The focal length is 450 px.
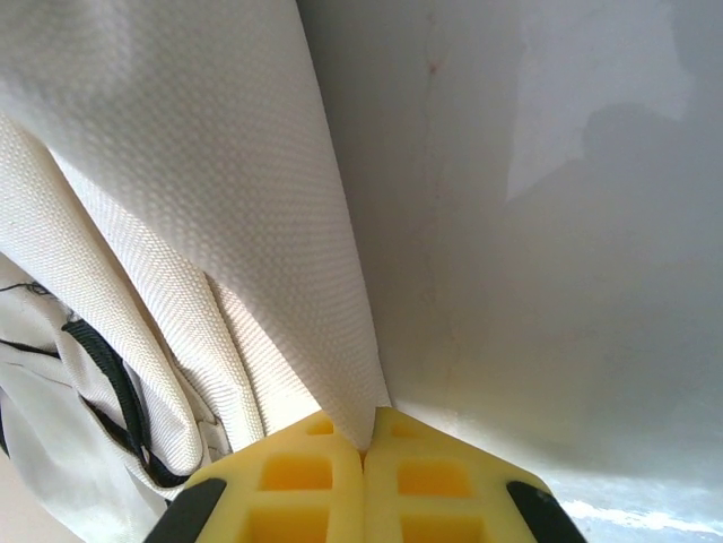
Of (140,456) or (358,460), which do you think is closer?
(358,460)

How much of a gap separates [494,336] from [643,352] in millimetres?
22

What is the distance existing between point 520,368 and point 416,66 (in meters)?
0.05

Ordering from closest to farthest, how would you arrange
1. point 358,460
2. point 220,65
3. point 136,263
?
point 220,65 → point 358,460 → point 136,263

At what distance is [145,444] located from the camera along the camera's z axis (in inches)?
5.33

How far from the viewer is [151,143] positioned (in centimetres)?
4.7

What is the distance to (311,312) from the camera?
6.4 centimetres

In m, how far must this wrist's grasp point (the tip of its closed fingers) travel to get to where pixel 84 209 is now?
0.08

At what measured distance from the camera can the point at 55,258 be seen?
0.10 m

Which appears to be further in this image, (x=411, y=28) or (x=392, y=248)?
(x=392, y=248)

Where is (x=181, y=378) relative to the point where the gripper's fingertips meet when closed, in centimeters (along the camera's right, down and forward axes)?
(-4.7, -0.6, 2.0)

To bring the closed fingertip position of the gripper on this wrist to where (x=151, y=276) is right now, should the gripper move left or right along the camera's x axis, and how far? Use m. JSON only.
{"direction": "left", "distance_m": 0.045}

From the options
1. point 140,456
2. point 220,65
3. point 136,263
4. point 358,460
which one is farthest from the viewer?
point 140,456

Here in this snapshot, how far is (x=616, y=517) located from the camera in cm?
8.0

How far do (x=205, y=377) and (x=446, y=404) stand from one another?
0.189ft

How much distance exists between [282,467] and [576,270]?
0.05 metres

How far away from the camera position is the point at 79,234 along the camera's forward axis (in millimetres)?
96

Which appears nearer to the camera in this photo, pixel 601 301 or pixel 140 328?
pixel 601 301

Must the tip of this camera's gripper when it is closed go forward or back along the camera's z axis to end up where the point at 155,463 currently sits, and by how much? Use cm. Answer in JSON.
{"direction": "forward", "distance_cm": 4.1}

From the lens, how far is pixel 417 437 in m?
0.08

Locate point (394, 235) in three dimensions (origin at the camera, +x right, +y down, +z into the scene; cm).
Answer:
(0.6, -0.6, 7.9)

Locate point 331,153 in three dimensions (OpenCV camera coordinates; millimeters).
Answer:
(-4, -18, 67)

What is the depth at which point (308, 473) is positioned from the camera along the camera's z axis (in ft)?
0.24

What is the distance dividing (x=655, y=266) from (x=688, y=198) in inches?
0.40

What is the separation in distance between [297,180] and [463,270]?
32 mm

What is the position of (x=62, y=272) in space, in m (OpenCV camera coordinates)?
(-0.067, 0.000, 0.100)

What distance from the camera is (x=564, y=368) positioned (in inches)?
2.83
